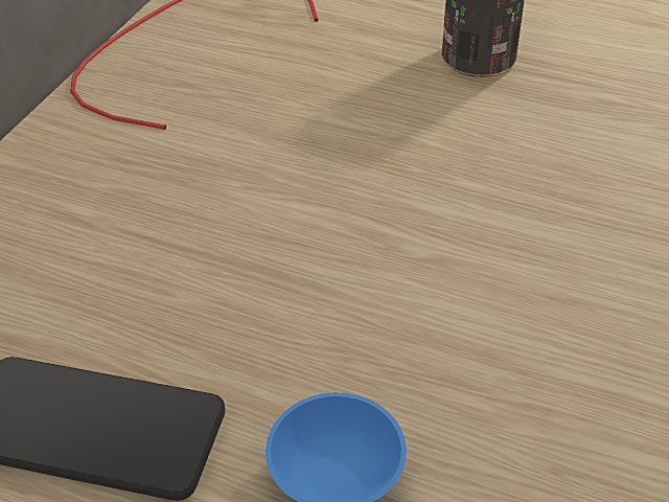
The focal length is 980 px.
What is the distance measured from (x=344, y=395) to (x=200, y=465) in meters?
0.093

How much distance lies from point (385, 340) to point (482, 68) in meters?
0.312

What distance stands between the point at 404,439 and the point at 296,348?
0.110 metres

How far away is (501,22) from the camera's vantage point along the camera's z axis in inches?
32.14

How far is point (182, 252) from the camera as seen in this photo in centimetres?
70.2

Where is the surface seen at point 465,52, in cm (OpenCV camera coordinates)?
(11.2, -16.9, 84.0)

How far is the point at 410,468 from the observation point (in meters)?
0.570

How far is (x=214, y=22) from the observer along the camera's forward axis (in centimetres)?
92.7

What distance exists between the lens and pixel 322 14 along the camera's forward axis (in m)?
0.936

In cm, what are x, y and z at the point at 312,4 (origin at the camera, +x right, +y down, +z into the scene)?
(-2.2, -23.6, 94.1)

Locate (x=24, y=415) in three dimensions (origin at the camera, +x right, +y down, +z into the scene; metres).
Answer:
(-0.186, 0.099, 0.589)

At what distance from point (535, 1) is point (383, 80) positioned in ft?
0.659

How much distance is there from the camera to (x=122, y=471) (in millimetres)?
560

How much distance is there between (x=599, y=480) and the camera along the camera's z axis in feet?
1.844

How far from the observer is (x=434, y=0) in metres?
0.952

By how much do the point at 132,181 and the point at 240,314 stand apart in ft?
0.552

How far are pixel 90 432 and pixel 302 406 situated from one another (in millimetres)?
127

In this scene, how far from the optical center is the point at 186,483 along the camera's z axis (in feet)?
1.817
